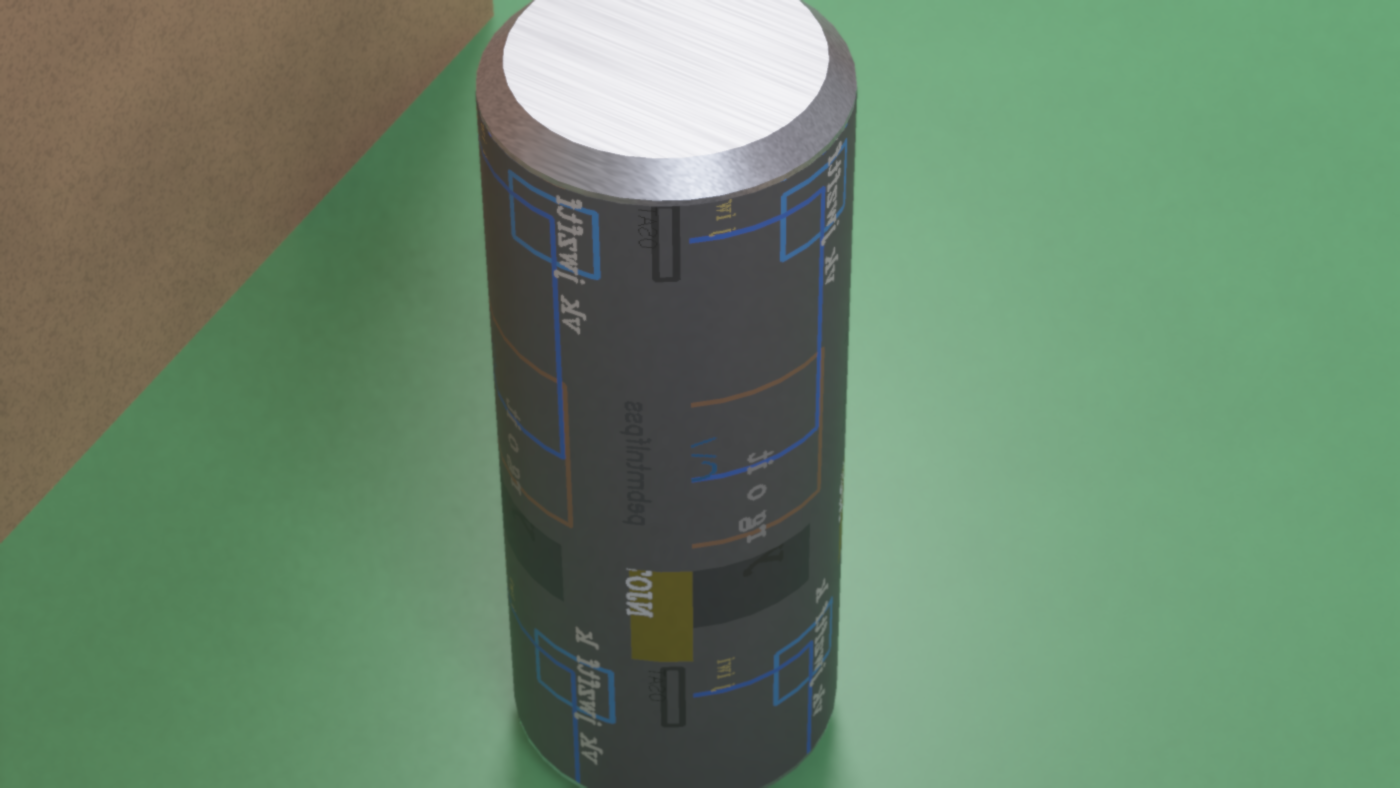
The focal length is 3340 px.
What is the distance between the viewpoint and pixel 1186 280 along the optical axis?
630 mm

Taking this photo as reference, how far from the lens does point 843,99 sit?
45.9 cm

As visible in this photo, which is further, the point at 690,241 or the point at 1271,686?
the point at 1271,686

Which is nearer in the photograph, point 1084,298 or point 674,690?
point 674,690

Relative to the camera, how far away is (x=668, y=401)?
47.0 cm

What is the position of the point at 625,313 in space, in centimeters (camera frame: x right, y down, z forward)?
(-1.0, -1.1, 45.9)

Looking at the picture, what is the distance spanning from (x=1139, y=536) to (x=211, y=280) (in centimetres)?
17.7

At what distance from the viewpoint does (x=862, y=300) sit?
0.626 metres

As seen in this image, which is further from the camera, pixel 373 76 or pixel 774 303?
pixel 373 76

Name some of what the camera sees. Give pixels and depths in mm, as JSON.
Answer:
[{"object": "can", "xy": [670, 378], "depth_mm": 467}]

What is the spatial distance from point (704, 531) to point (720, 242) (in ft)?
0.181

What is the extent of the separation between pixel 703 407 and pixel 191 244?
168mm

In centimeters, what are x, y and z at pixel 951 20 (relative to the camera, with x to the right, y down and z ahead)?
(5.2, -7.7, 68.9)

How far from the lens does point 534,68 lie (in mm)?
460

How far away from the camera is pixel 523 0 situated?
2.281ft

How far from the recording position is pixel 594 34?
0.465 m

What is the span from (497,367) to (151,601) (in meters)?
0.110

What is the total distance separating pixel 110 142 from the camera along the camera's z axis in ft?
1.875
